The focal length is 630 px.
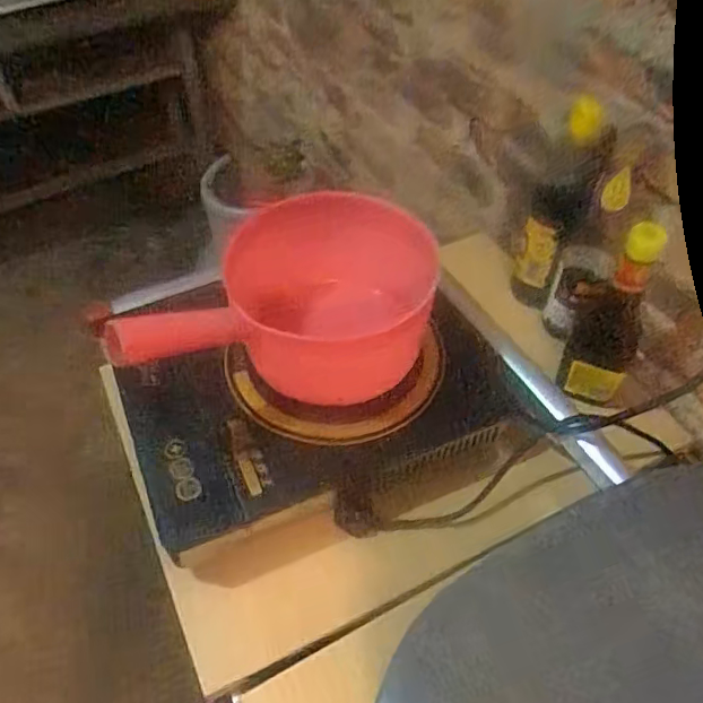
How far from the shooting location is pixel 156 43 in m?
1.542

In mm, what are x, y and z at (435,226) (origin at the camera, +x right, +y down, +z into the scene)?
(135, -200, 1015)

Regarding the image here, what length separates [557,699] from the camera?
29.3cm

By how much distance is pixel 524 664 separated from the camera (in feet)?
0.989

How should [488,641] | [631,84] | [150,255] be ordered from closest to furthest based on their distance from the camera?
[488,641] → [631,84] → [150,255]

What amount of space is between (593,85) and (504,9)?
0.190 metres

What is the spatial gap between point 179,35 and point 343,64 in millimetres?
613

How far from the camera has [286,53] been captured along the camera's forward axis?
5.076ft

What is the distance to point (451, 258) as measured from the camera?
907mm

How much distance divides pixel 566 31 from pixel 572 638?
59.5 cm

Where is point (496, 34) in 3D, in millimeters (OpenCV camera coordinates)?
(176, -385, 768)

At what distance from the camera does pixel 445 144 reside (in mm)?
967

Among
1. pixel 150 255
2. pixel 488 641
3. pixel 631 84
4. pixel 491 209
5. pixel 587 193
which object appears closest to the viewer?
pixel 488 641

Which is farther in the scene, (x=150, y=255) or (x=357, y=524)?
(x=150, y=255)

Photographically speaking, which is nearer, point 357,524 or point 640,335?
point 357,524

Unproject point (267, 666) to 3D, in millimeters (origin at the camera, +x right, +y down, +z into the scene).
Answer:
(-70, 262, 527)

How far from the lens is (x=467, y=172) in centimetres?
96.6

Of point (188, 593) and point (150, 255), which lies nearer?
point (188, 593)

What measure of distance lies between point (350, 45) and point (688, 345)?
0.793 metres

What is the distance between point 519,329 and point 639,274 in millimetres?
337

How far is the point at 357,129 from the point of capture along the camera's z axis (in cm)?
124.4

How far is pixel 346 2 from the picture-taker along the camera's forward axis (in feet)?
3.421
